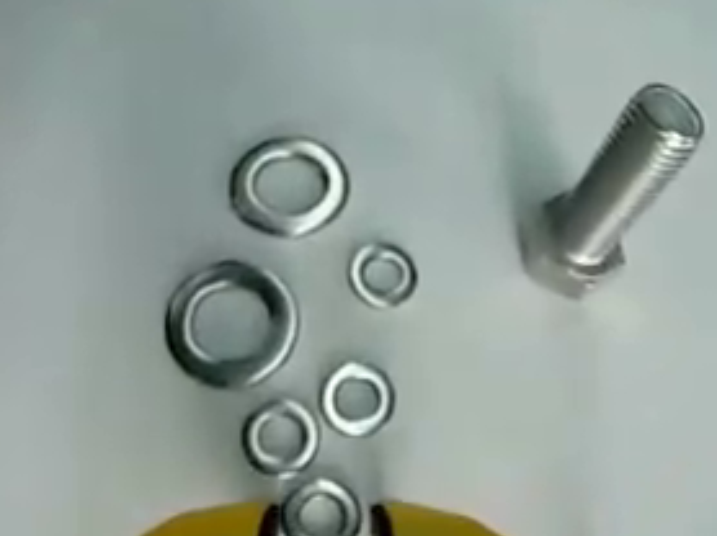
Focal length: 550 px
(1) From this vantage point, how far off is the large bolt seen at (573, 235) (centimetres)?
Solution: Roughly 13.5 centimetres from the viewpoint.
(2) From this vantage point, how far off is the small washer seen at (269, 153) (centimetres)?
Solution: Roughly 17.0 centimetres from the viewpoint.
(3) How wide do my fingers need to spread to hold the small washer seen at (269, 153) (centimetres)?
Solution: Close to 3.5 centimetres.
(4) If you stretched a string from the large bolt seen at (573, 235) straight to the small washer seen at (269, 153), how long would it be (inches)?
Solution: ~3.7 inches
